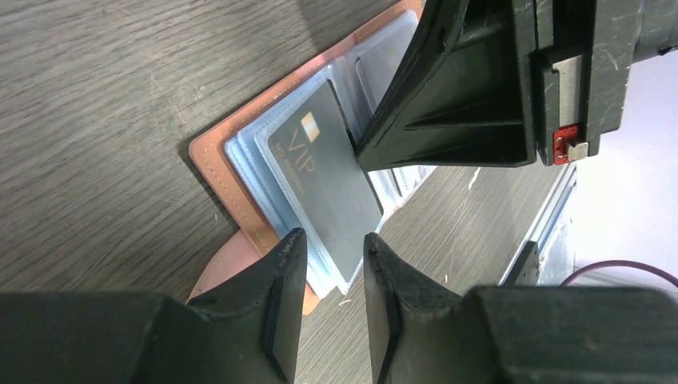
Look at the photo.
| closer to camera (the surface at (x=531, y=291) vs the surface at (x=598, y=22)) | surface at (x=531, y=291) |
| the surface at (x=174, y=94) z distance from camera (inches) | 4.7 |
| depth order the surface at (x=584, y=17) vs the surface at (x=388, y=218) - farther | surface at (x=388, y=218) |
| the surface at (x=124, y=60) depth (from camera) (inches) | 4.2 |
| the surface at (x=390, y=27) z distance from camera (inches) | 7.1 |
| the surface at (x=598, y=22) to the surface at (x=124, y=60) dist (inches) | 5.4 |
